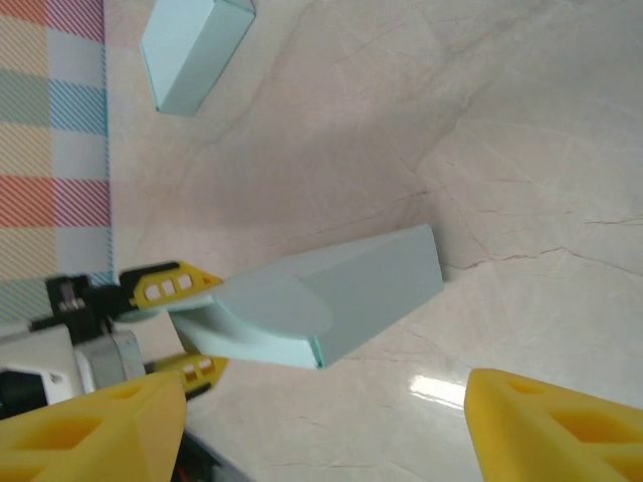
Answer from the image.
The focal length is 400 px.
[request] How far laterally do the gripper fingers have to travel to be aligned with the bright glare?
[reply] right: 7.6 cm
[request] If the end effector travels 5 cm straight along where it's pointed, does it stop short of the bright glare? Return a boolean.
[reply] true
